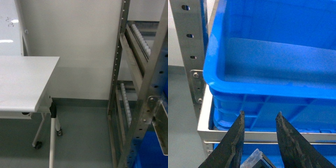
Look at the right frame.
Guess how far pixel column 249, row 15 is from the lens.
Approximately 399 millimetres.
Estimate how far pixel column 278, row 61 lies from pixel column 249, row 15 in the physical scene.
Approximately 155 millimetres.
whether the blue box at column 280, row 59 is farther from the viewer than pixel column 234, row 142
Reply YES or NO.
YES.
Any idea how far the blue box at column 280, row 59 is from pixel column 234, row 142?
Approximately 401 millimetres.
Quick sanity check: pixel column 193, row 40 more than 500 millimetres out from the camera? Reply YES or NO.
NO.
What distance separates pixel column 278, row 61 from the camera?
Approximately 439 millimetres.
